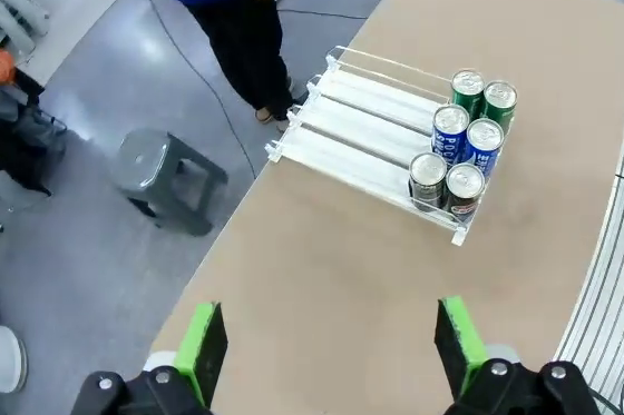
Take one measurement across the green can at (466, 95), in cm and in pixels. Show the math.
Physical size ≈ 4.6 cm
Endpoints: (452, 95), (483, 95)
Apparent size = 483 − 452 = 31 px
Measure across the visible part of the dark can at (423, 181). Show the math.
Physical size ≈ 5.0 cm
Endpoints: (409, 181), (445, 181)
Apparent size = 445 − 409 = 36 px
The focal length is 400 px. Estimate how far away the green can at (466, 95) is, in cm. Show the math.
Depth = focal length × physical size ÷ apparent size = 400 × 4.6 ÷ 31 = 59.4 cm
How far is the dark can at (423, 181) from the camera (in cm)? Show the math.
Depth = focal length × physical size ÷ apparent size = 400 × 5.0 ÷ 36 = 55.6 cm
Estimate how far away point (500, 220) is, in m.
0.62
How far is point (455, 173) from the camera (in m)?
0.53
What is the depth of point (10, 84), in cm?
157.2
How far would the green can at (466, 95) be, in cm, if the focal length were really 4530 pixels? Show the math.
Depth = focal length × physical size ÷ apparent size = 4530 × 4.6 ÷ 31 = 672.2 cm
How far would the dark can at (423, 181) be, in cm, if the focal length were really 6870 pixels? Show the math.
Depth = focal length × physical size ÷ apparent size = 6870 × 5.0 ÷ 36 = 954.2 cm
